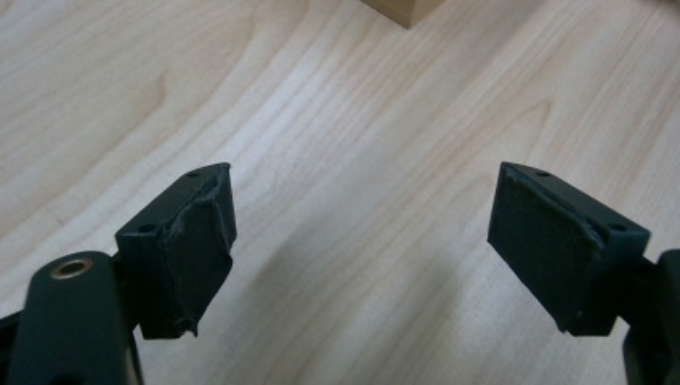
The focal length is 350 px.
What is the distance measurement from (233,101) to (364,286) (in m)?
0.09

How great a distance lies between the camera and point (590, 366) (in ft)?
0.34

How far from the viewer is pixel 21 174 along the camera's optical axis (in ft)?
0.42

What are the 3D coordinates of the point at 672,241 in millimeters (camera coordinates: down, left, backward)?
(17, -117, -122)

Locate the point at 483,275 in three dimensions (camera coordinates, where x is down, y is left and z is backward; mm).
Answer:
(27, -48, -116)

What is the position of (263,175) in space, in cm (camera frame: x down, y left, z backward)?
(-0.6, 2.8, -13.0)

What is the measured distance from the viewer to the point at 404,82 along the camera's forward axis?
150mm

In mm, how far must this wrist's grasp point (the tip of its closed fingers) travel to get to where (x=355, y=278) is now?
27

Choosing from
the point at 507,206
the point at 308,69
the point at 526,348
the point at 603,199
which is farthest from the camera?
the point at 308,69

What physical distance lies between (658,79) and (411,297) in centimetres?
15.0

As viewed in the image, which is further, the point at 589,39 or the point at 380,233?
the point at 589,39

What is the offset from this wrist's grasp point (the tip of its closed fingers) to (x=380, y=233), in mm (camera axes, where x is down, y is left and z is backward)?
(12, -4, -10)

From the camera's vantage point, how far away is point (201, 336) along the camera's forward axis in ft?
0.35

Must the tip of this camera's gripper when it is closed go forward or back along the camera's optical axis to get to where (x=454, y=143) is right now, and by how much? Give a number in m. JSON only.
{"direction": "forward", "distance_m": 0.026}

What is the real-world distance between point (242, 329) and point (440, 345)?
0.06 meters

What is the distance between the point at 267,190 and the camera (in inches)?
5.02

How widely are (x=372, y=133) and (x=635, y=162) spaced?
104mm

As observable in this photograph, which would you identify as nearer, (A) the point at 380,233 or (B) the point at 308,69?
(A) the point at 380,233

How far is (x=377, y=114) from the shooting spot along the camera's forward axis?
0.467 feet

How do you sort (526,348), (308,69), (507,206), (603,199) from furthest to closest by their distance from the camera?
(308,69)
(603,199)
(526,348)
(507,206)

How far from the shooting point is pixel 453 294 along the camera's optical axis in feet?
0.37

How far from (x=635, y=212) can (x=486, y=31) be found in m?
0.10

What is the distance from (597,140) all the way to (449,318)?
0.317 feet

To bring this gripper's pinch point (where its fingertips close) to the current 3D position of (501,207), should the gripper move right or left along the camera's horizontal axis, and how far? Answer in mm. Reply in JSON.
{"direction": "right", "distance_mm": 28}

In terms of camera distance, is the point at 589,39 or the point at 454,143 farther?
the point at 589,39

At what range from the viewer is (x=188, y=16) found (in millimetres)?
164

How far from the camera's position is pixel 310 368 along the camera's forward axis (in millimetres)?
104
